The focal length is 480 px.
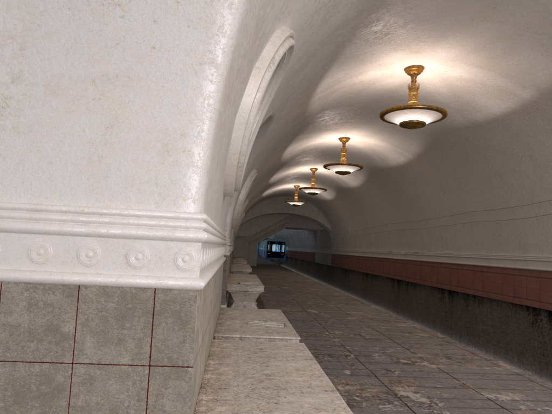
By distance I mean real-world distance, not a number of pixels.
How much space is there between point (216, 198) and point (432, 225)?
11668 millimetres

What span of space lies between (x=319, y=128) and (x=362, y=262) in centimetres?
1116

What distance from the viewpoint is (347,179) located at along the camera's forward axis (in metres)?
17.3

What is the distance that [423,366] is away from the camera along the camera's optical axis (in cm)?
489

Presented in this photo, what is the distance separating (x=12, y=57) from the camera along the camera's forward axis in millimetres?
1618

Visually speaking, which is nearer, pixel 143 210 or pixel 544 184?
pixel 143 210

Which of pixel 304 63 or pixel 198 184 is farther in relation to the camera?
pixel 304 63

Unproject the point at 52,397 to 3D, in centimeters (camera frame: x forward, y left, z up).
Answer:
(156, 73, -62)

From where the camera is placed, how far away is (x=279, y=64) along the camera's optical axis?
3.52 metres

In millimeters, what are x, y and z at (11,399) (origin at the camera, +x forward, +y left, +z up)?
(1552, 860, -624)

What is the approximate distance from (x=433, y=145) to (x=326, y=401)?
9.40 meters

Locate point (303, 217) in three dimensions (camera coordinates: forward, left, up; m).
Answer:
(28.98, -1.65, -0.64)

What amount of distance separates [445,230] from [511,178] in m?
3.65

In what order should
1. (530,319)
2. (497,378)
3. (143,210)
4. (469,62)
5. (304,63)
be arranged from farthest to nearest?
(530,319)
(469,62)
(304,63)
(497,378)
(143,210)

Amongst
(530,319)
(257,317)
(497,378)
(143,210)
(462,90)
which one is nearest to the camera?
(143,210)

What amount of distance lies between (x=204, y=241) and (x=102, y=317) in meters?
0.42

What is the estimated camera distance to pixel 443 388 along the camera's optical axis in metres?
4.10

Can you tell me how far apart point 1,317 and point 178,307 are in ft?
1.88

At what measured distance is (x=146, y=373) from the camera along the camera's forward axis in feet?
5.23

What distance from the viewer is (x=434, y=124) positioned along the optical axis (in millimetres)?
9619

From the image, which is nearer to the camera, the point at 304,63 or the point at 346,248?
the point at 304,63

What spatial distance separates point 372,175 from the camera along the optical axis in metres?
15.1

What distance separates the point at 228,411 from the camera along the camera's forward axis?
70.9 inches
